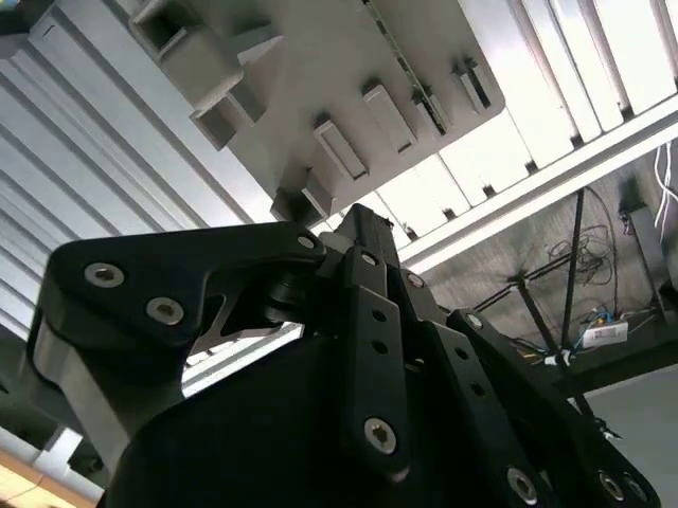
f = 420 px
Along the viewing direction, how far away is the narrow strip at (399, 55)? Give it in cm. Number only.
31.0
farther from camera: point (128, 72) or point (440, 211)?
point (440, 211)
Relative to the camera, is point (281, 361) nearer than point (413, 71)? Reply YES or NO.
YES
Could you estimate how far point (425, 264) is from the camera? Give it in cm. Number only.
41.5
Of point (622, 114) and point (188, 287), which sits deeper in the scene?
point (622, 114)
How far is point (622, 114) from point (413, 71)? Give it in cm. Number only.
17.9
